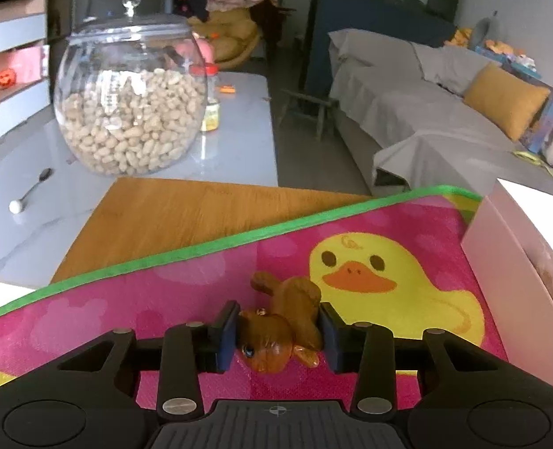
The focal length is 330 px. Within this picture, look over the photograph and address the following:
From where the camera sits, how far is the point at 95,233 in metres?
0.22

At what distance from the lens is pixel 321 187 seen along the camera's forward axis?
4.451 ft

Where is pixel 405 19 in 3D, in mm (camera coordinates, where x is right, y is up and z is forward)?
(818, 1315, 1720)

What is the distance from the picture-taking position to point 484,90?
1135mm

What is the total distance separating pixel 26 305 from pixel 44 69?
8.381 ft

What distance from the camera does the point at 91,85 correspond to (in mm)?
425

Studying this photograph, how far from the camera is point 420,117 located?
3.165 feet

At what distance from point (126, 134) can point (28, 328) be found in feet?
1.22

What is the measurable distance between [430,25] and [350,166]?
1.26m

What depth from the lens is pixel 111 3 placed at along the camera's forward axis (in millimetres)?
2584

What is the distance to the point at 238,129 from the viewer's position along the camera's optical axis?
72.9 cm

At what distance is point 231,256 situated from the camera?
20.8 centimetres

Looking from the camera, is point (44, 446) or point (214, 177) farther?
point (214, 177)

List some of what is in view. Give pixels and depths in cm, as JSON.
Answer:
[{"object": "small brown toy dog", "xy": [282, 328], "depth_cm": 12.4}, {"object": "play mat", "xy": [107, 318], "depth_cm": 15.4}]

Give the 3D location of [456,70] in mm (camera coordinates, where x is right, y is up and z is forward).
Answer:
(991, 855, 1505)

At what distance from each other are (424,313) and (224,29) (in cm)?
214.2

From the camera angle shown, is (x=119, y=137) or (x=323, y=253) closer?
(x=323, y=253)

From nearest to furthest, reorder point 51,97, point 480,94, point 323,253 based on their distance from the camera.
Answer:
point 323,253
point 480,94
point 51,97
